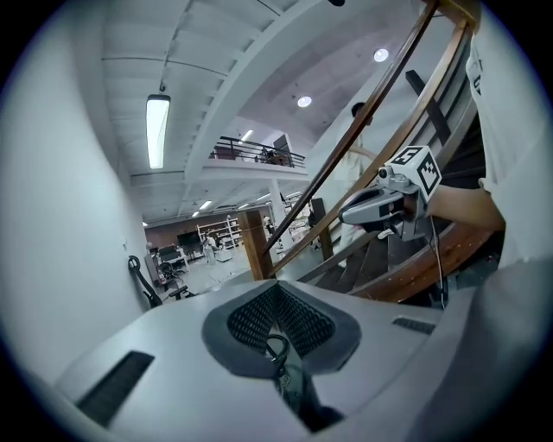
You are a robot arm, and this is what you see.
[request] Tell me the distance between the camera and the point at (225, 269).
[reply] 392 centimetres
[request] Work out how far the point at (315, 253) is from the camera's viewpoint.
[reply] 336 centimetres
[request] What distance is the point at (216, 150) from the camera at?
[reply] 312 centimetres
[request] Please tell me whether the point at (339, 257) or the point at (341, 104) is farther from the camera.
[reply] the point at (341, 104)
[request] How far from the camera would you say the point at (174, 259) is?
[reply] 397 centimetres
[request] Camera distance of the point at (256, 269)?
[reply] 112 centimetres
